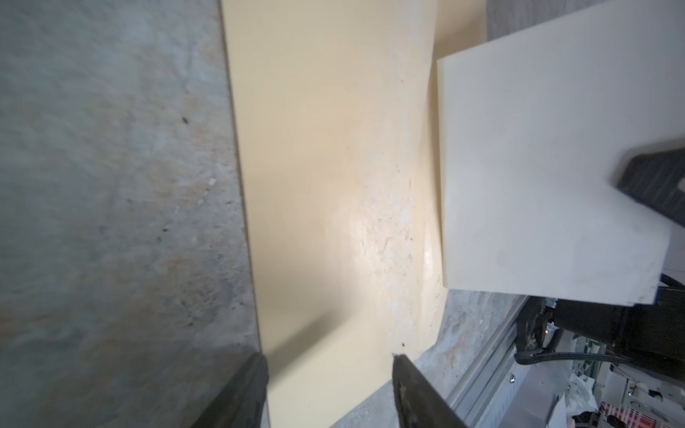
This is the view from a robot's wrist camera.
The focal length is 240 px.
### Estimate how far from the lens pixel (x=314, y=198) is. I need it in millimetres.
99mm

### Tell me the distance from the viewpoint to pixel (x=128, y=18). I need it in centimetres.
6.1cm

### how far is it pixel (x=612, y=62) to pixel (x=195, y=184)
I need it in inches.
6.5in

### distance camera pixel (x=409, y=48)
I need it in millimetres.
116mm

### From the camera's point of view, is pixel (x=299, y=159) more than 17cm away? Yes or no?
no

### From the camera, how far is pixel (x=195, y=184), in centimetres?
7.4cm

